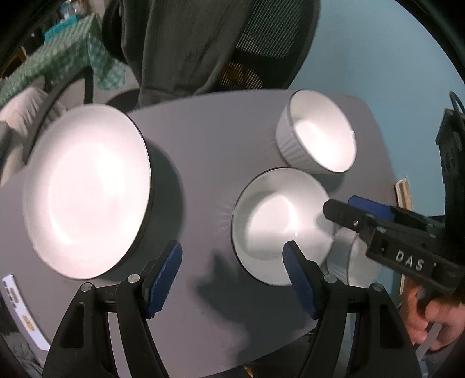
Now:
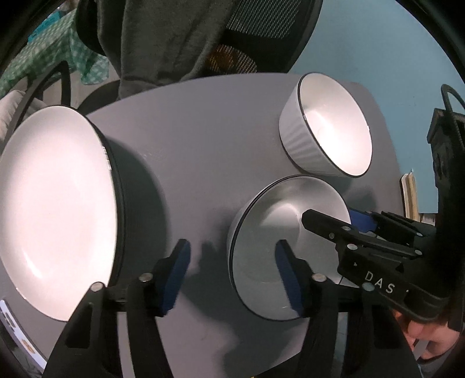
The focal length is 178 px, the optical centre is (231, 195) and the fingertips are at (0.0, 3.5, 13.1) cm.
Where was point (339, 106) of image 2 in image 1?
[328, 117]
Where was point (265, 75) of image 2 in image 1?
[266, 91]
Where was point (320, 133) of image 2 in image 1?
[311, 140]
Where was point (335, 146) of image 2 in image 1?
[325, 151]
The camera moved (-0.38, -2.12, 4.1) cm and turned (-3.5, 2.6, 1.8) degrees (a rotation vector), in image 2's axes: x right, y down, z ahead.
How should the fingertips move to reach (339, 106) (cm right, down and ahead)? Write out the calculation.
In image 1: (328, 117)
Lens distortion: too large to triangulate
Estimated depth ≈ 15.8 cm
Right of the camera ≈ 12.3 cm
Down from the camera ≈ -10.2 cm
From the fingertips = (right, down, depth) - fingertips = (12.3, -10.2, 15.8) - (0.0, 3.5, 13.1) = (12.3, -13.7, 2.7) cm
Between the fingers? no
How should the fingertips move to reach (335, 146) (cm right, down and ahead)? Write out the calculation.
In image 1: (325, 151)
Lens distortion: too large to triangulate
Estimated depth ≈ 17.0 cm
Right of the camera ≈ 11.6 cm
Down from the camera ≈ -5.5 cm
From the fingertips = (right, down, depth) - fingertips = (11.6, -5.5, 17.0) - (0.0, 3.5, 13.1) = (11.6, -9.0, 3.9) cm
Between the fingers? no
